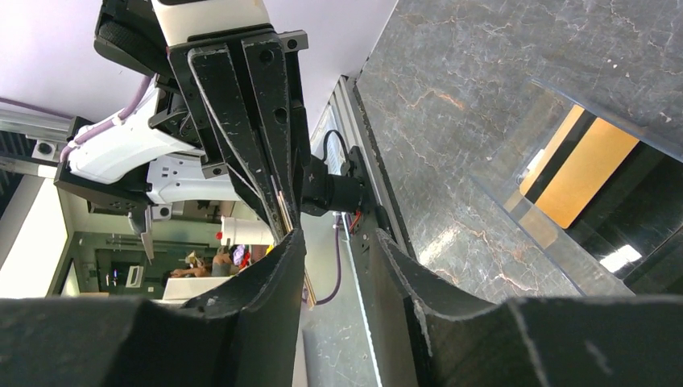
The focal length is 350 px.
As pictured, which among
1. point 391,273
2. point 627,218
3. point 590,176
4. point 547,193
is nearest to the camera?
point 391,273

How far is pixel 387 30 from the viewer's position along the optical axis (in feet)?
2.021

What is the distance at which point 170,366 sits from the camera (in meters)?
0.037

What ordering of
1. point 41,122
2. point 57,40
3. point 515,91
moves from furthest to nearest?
point 41,122 > point 57,40 > point 515,91

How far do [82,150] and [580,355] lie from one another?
0.491 m

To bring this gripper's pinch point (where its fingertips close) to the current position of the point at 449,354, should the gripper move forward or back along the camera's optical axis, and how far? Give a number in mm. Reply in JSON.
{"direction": "back", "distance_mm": 99}

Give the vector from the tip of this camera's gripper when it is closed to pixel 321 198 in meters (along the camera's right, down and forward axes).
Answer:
(-0.027, -0.011, 0.400)

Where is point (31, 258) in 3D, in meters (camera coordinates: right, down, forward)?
(-3.142, 0.645, 3.506)

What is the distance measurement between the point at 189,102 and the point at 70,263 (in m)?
4.930

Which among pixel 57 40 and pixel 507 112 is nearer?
pixel 507 112

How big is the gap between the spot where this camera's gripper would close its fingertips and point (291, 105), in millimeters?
109

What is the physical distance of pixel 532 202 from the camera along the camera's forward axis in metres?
0.306

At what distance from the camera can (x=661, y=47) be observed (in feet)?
0.803

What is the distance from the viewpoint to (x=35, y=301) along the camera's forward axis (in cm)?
3.4

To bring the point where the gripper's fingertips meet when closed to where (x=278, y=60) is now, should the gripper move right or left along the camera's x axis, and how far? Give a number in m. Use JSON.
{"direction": "left", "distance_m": 0.033}

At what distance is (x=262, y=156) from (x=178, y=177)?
345 mm

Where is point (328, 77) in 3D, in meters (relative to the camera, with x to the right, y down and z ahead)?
(-0.026, -0.261, 0.776)

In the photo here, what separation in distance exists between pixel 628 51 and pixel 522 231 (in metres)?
0.165

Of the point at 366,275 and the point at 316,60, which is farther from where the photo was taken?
the point at 316,60

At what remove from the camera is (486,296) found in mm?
353

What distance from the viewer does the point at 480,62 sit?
401 millimetres

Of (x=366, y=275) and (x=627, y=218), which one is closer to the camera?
(x=627, y=218)

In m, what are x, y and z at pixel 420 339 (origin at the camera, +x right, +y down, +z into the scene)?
(0.012, 0.022, 0.053)

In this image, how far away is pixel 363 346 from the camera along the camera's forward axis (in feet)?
1.794

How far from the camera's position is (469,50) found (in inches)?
16.55

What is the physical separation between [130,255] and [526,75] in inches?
201.24

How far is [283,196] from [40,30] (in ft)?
2.258
